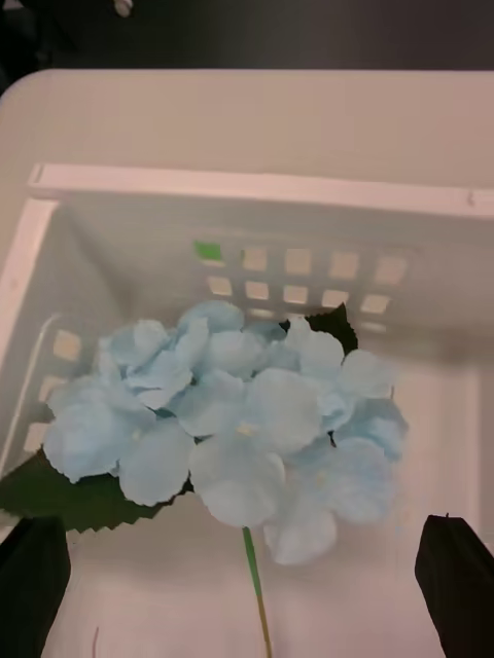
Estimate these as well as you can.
range offset point x=18, y=24 behind point x=173, y=570 = 21 centimeters
distance between point x=126, y=208 and point x=18, y=24 = 43 centimeters
distance from camera to point x=126, y=372 = 19 centimeters
dist point x=173, y=570 to point x=160, y=632 = 3 centimeters
